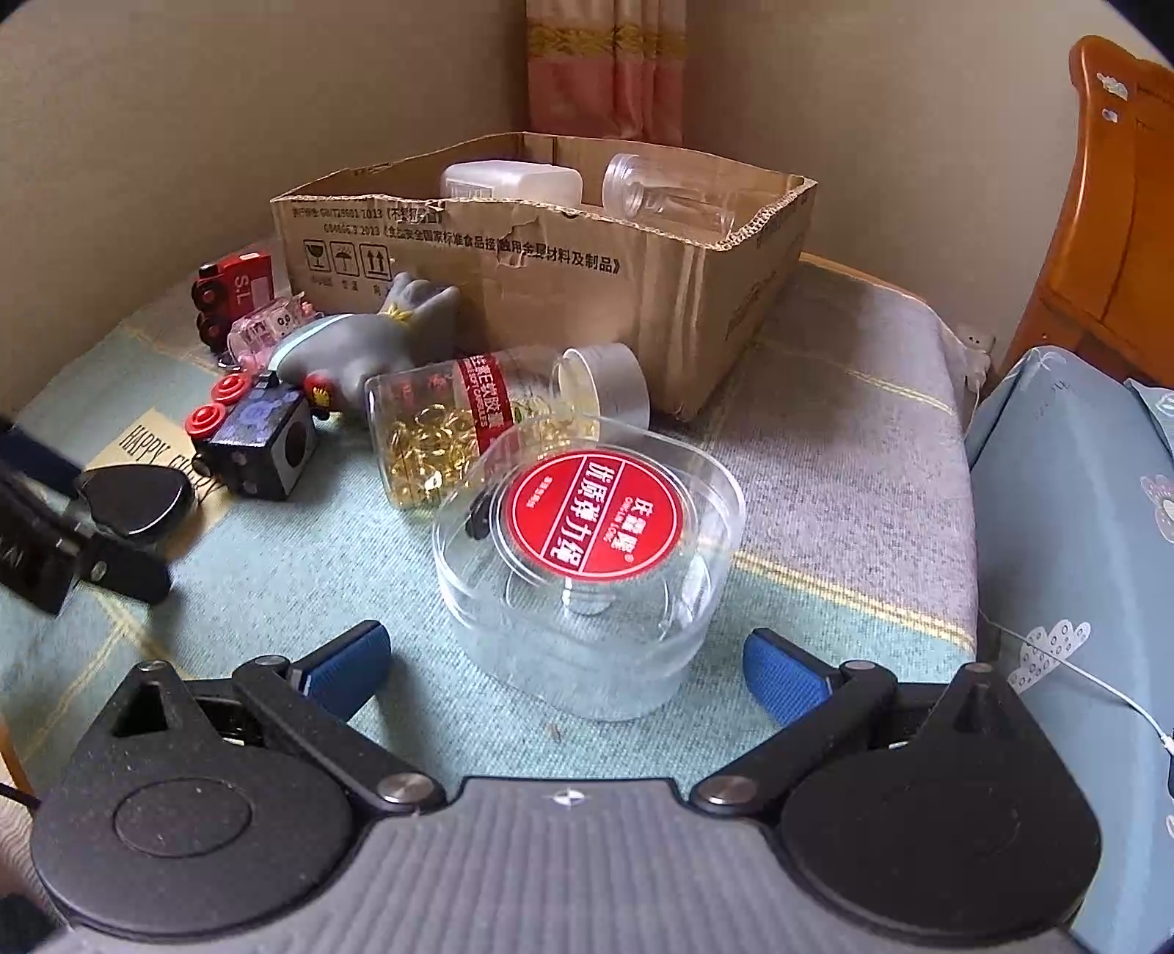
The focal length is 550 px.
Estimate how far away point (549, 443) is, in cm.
16.9
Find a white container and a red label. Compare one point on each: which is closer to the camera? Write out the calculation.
White container: at (514, 180), depth ≈ 30.5 cm
Red label: at (588, 544), depth ≈ 12.7 cm
Compare the depths: 12.7 < 30.5
Closer: red label
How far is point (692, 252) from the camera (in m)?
0.16
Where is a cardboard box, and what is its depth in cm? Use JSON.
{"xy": [544, 265], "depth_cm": 19.4}
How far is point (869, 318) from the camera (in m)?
0.31
